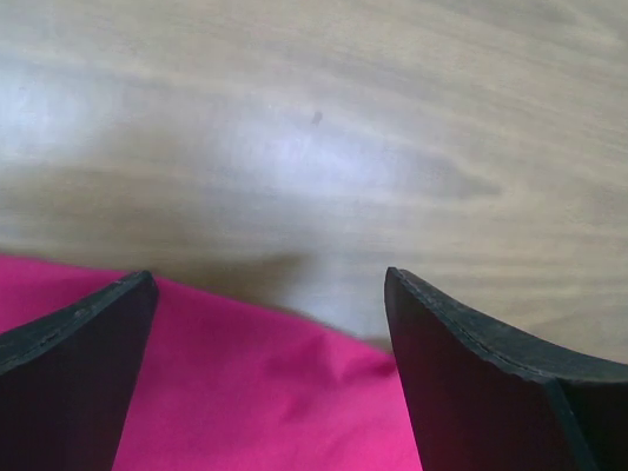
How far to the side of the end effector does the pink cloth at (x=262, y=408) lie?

Left by 0.3 cm

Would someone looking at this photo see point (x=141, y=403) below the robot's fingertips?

Yes

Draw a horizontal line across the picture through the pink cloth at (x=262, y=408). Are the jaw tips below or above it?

Above

